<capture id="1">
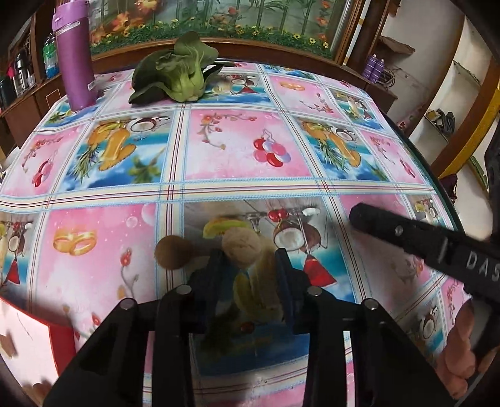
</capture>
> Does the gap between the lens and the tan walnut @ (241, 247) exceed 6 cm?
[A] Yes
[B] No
A
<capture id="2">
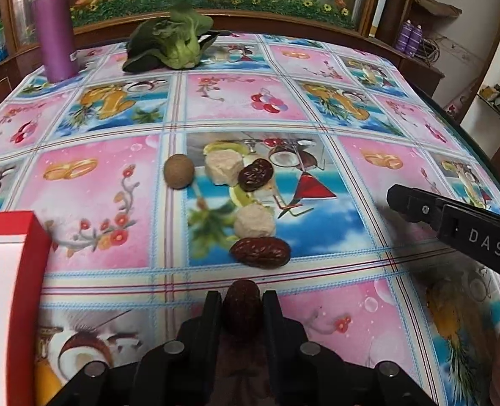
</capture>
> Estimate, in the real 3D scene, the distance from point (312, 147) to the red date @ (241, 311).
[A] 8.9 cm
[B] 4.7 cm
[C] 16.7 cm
C
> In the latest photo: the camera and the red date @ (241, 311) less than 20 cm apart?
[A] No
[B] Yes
B
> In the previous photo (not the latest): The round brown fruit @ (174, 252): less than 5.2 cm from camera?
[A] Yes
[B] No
B
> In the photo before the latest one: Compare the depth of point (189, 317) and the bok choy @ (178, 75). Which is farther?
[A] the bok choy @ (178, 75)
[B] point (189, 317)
A
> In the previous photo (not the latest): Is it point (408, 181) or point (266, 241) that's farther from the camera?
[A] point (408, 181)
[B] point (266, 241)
A
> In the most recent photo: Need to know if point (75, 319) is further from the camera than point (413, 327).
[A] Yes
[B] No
B
